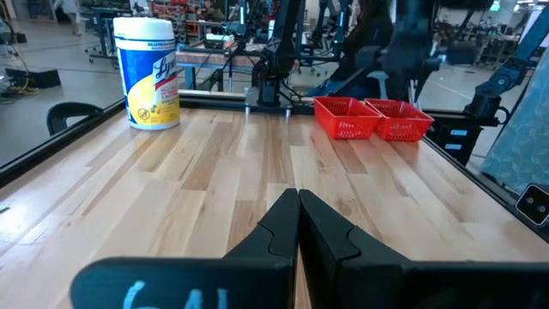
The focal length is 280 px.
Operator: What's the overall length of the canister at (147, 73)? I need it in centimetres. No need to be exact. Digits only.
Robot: 21
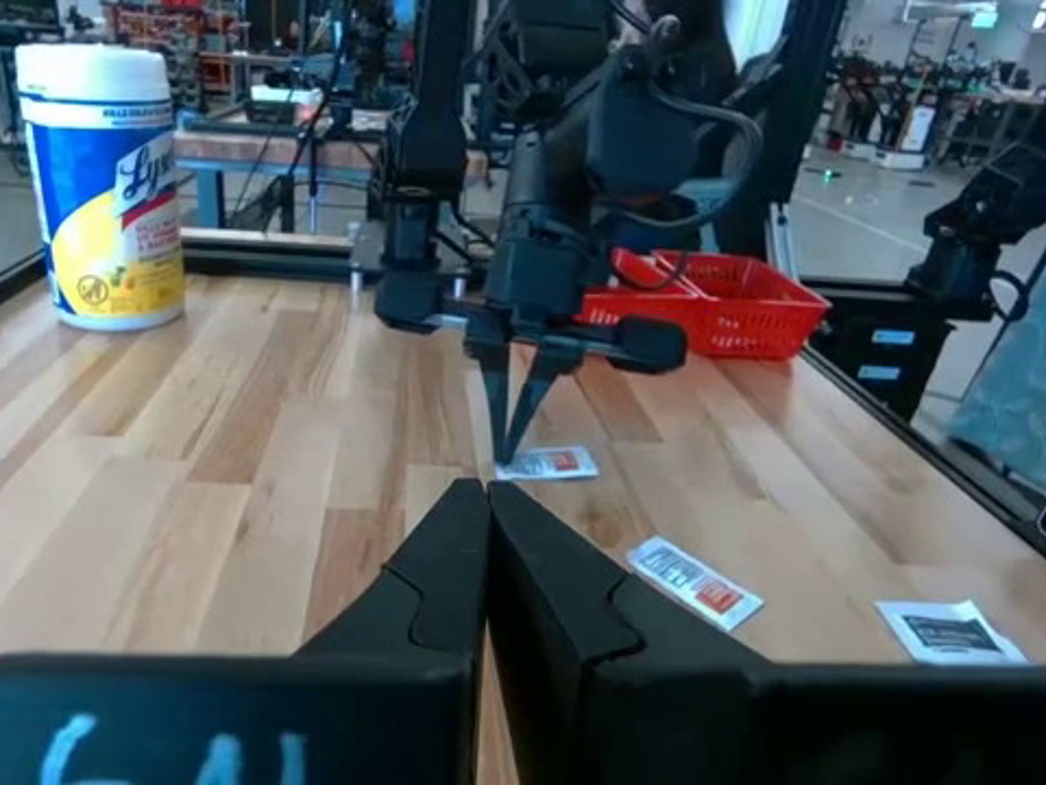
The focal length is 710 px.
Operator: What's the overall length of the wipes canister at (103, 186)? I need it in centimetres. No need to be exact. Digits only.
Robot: 21
